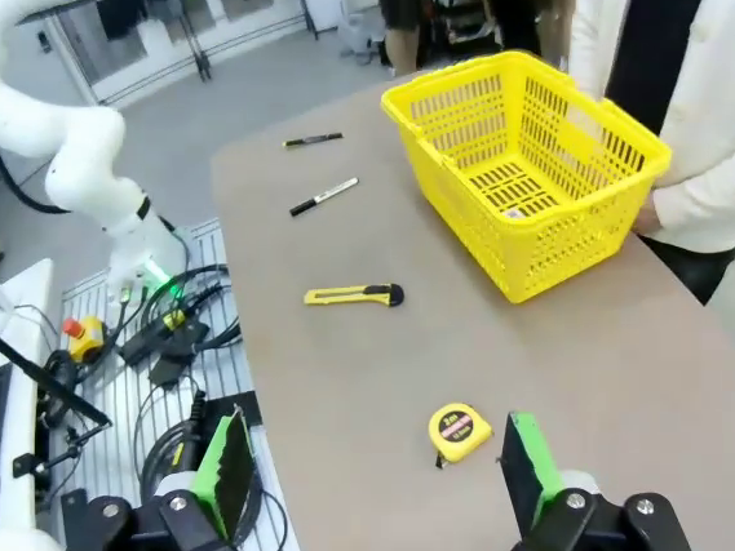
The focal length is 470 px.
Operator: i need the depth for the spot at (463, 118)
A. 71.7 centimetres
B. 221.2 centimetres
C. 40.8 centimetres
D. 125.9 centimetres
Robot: A. 71.7 centimetres
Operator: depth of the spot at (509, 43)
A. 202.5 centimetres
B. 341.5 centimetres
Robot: A. 202.5 centimetres
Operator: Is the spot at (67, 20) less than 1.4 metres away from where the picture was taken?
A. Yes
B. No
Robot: B. No
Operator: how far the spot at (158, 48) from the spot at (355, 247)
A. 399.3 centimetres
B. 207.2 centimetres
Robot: A. 399.3 centimetres
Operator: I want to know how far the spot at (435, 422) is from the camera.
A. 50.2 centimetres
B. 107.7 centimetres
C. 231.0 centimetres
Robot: A. 50.2 centimetres
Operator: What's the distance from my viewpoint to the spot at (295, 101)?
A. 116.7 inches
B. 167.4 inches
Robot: A. 116.7 inches
